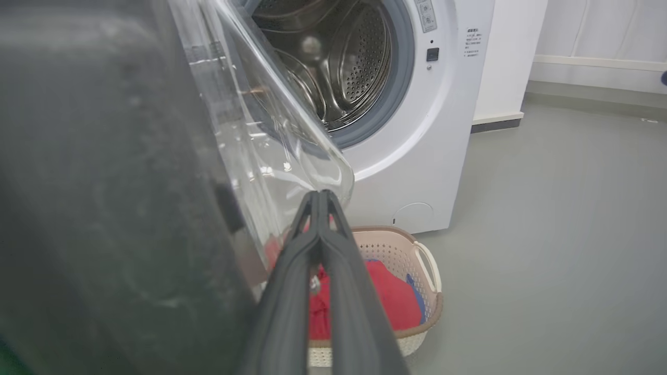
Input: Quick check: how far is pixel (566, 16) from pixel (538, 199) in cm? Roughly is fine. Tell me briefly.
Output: Around 124 centimetres, point to point.
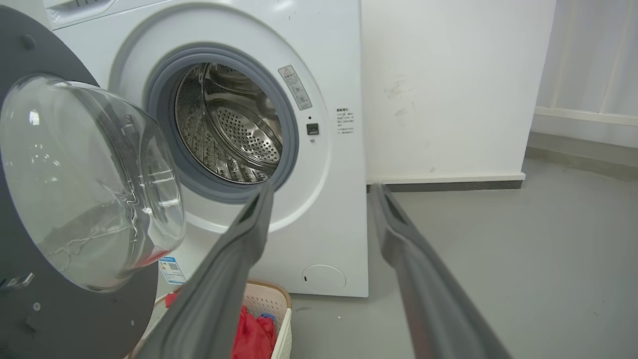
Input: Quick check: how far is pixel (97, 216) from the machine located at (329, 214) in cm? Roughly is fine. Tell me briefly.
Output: Around 38 centimetres, point to point.
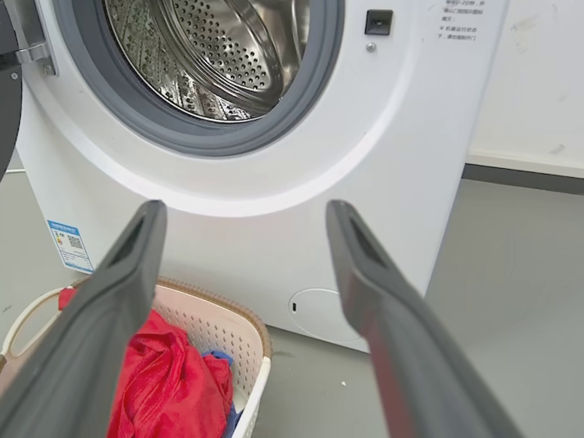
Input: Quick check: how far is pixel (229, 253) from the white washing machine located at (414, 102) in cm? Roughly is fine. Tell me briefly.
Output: Around 32 centimetres, point to point.
